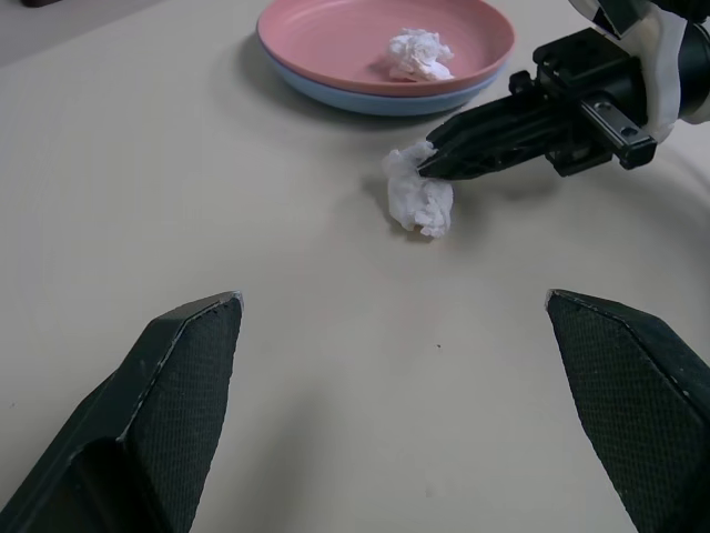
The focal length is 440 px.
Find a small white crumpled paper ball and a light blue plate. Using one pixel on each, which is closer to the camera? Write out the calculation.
Small white crumpled paper ball: pixel (418, 200), depth ~ 22.8 cm
Light blue plate: pixel (377, 104), depth ~ 27.4 cm
Depths: 22.8 < 27.4
Closer: small white crumpled paper ball
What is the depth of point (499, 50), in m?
0.319
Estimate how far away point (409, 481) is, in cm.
15.5
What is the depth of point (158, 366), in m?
0.065
